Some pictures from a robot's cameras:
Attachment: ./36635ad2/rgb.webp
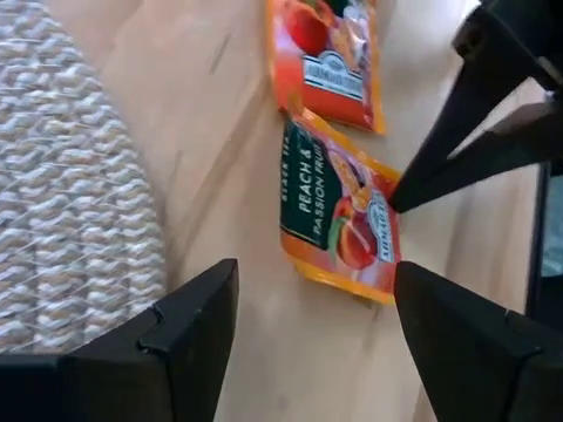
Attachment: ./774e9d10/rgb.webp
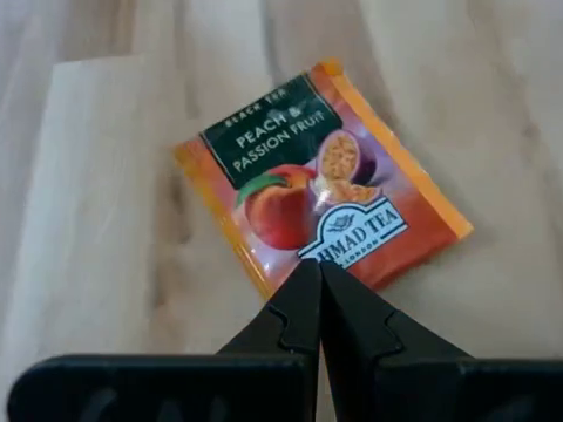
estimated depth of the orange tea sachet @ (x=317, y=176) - 12.3 cm
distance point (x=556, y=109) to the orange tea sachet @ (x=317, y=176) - 9.4 cm
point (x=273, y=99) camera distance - 13.5 cm
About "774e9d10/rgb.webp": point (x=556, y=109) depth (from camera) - 13.6 cm
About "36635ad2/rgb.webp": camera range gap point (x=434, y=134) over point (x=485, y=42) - 2.2 cm
